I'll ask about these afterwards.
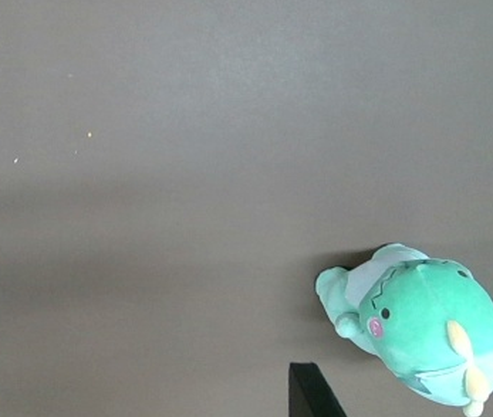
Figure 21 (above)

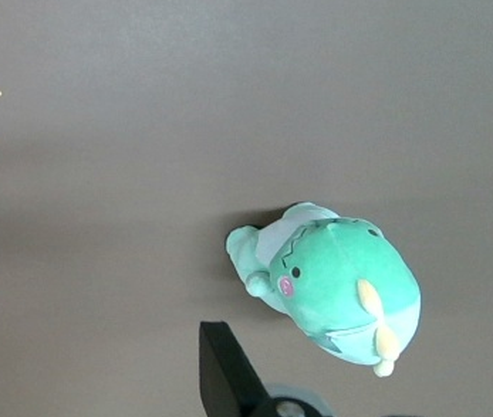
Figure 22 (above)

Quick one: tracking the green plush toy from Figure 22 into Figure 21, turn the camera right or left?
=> Right.
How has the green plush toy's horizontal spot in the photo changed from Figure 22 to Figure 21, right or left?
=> Right.
